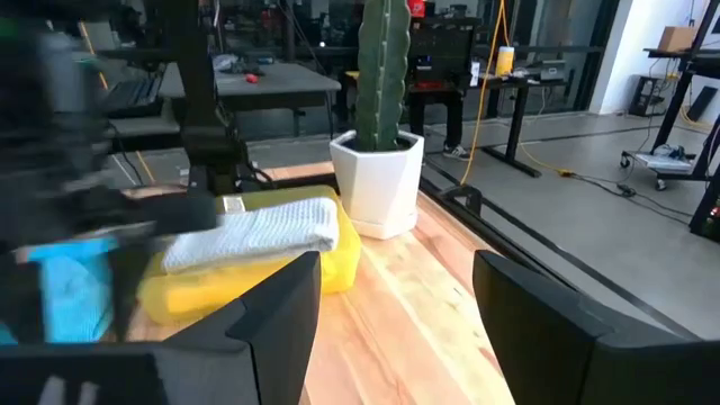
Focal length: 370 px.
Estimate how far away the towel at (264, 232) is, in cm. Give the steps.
Physical size: about 19.4 cm
Edge pixels: (168, 249), (336, 221)
Size in the image = sqrt((336 - 168)^2 + (249 - 221)^2) = 170 px
Distance from the camera = focal length * physical size / size in the image = 370 * 19.4 / 170 = 42.2 cm
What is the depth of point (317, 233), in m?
0.420
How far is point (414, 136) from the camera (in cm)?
58.1
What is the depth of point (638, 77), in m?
4.347
